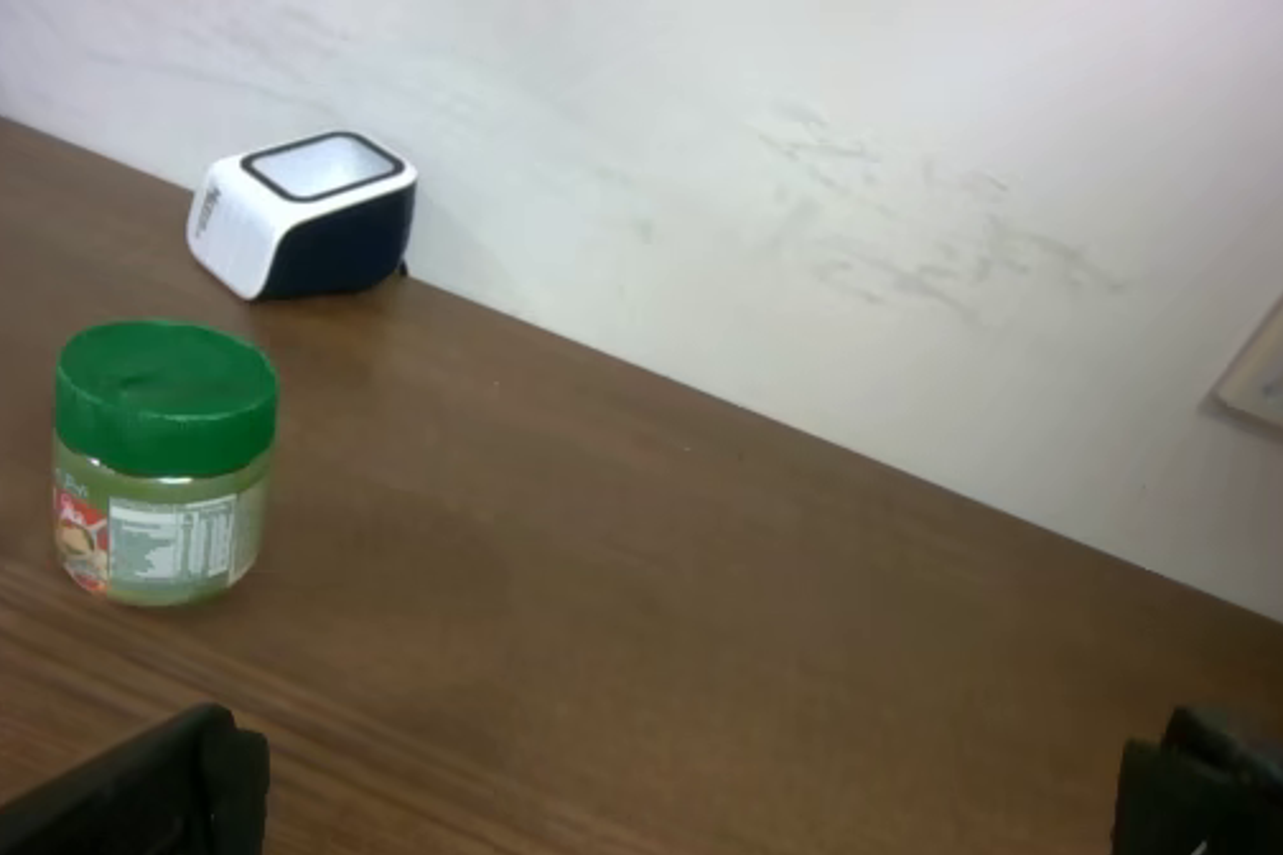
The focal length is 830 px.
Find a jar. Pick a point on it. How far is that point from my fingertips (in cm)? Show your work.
Where the fingertips would meet: at (647, 758), depth ≈ 9.5 cm
Jar: at (166, 385), depth ≈ 26.7 cm
Ahead = object depth - fingertip depth = 26.7 - 9.5 = 17.2 cm
Right of the fingertips ≈ -15.7 cm
Down from the fingertips ≈ -5.8 cm
Total distance = √(ahead² + right² + down²) = √(17.2² + (-15.7)² + (-5.8)²) = 24.0 cm
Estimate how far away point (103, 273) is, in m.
0.480
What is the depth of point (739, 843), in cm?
29.9
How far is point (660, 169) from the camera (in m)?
0.574
